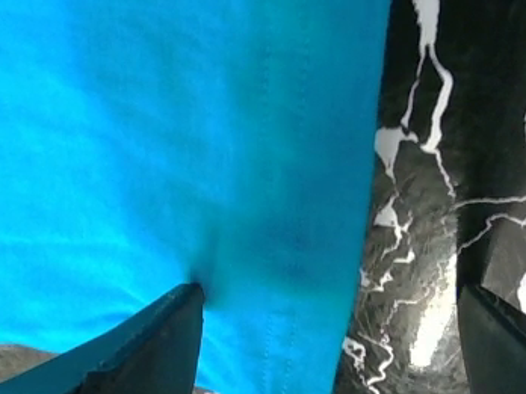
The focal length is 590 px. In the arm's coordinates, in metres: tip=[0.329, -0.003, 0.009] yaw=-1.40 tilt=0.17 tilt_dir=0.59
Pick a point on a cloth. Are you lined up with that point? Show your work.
Cloth: pixel (115, 55)
Going straight down, the gripper lands at: (328, 296)
Gap right in the image ≈ -0.038 m
Gap up in the image ≈ 0.064 m
Image right, in the arm's axes = (cos(yaw), sin(yaw)) = (cos(-1.40), sin(-1.40)) = (0.170, -0.985)
Image up, in the arm's axes = (-sin(yaw), cos(yaw)) = (0.985, 0.170)
Move = gap right * image right + gap up * image up = -0.038 * (0.170, -0.985) + 0.064 * (0.985, 0.170) = (0.057, 0.048) m
Target = tip + move = (0.329, -0.003) + (0.057, 0.048) = (0.386, 0.045) m
Length of the move = sqrt(0.057^2 + 0.048^2) = 0.075 m
Lined up (within 0.02 m)? 0.075 >= 0.02, so no
